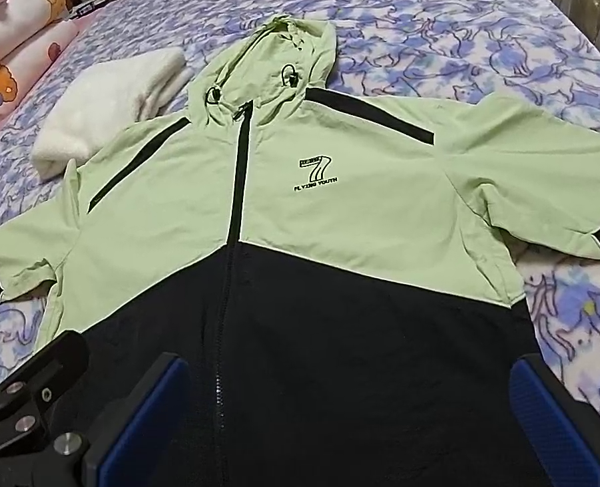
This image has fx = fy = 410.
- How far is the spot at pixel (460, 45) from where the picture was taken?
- It's about 585 mm away.
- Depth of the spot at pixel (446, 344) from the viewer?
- 319 mm from the camera.
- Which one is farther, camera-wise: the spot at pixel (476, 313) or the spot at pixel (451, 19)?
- That would be the spot at pixel (451, 19).
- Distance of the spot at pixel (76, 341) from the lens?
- 152 mm.
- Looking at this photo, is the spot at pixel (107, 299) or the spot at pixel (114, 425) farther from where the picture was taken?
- Farther: the spot at pixel (107, 299)
